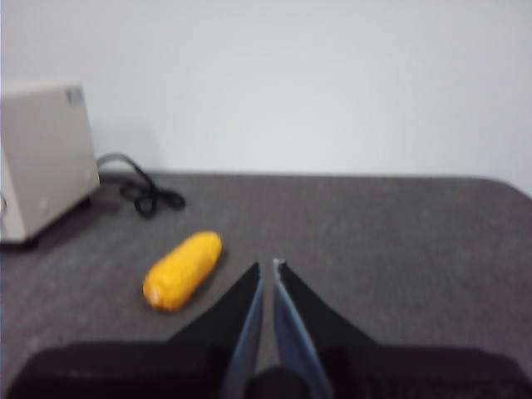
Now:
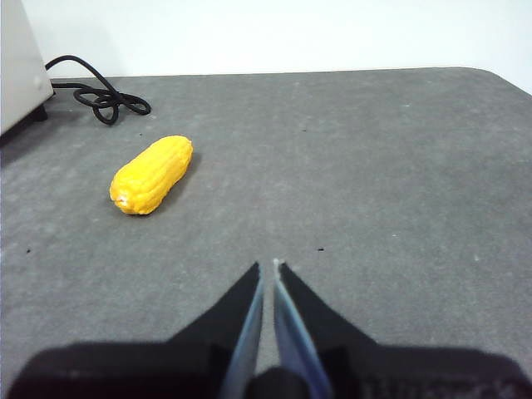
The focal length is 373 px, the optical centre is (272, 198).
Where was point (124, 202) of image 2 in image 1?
[155, 297]
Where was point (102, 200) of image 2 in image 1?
[134, 292]
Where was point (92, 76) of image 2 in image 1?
[136, 172]
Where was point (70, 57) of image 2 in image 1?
[118, 154]
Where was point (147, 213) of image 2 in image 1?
[175, 310]
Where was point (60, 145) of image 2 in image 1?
[100, 234]
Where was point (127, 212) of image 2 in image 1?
[157, 308]
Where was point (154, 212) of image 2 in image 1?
[182, 308]
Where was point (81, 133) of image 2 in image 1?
[120, 223]
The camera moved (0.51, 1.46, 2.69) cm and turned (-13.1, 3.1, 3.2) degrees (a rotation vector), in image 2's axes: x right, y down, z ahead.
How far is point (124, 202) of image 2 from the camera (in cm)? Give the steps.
Same point in image 1: (155, 297)
Lens distortion: small
Corrected for the turn = (155, 297) rotated by (13.1, -3.1, -3.2) degrees = (140, 217)
Parallax in x = 140 - 124 = 16 px
Pixels from centre = 140 - 272 = -132 px
Depth = (focal length × move right - pixels from centre × move ahead) / parallax = (373 × 0.51 - (-132) × 2.69) / 16 = (190.23 - (-355.08)) / 16 = 545.31 / 16 = 34.1 cm
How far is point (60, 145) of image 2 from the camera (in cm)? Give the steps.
Same point in image 1: (100, 234)
Lens distortion: small
Corrected for the turn = (100, 234) rotated by (13.1, -3.1, -3.2) degrees = (75, 159)
Parallax in x = 75 - 60 = 15 px
Pixels from centre = 75 - 272 = -197 px
Depth = (focal length × move right - pixels from centre × move ahead) / parallax = (373 × 0.51 - (-197) × 2.69) / 15 = (190.23 - (-529.93)) / 15 = 720.16 / 15 = 48.0 cm
